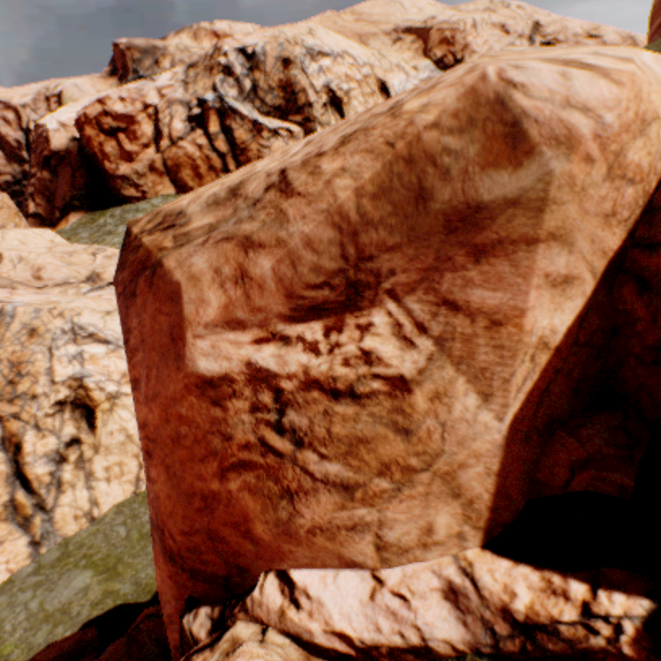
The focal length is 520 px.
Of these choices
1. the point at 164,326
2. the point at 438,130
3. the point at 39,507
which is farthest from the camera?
the point at 39,507

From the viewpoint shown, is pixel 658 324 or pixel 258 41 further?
pixel 258 41

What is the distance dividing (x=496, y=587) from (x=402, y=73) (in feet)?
231

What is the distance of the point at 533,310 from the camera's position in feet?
9.26

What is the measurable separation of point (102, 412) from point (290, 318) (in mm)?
15526

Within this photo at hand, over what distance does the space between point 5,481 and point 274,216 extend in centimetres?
1591

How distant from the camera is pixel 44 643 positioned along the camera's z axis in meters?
11.5

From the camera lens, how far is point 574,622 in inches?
95.2

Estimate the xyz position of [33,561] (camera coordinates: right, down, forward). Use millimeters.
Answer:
(-8842, 6862, 14382)

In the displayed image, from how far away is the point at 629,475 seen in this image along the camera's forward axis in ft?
9.22

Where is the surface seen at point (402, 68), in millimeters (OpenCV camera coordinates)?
(8402, -31692, 65037)

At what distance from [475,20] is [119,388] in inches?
2649

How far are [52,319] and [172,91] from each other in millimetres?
45750

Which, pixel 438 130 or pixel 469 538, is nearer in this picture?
pixel 438 130

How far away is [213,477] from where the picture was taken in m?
2.97

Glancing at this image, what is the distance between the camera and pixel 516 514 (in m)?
2.89

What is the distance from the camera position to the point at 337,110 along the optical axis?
185ft

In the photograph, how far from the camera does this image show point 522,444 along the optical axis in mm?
2923

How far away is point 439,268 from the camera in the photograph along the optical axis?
9.52 ft

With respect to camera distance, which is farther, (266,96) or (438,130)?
(266,96)

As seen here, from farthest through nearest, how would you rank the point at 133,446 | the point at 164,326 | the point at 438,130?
the point at 133,446 > the point at 164,326 > the point at 438,130

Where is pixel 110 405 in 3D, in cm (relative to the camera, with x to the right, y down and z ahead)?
(-733, 251, 1650)

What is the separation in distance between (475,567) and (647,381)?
1.34 m
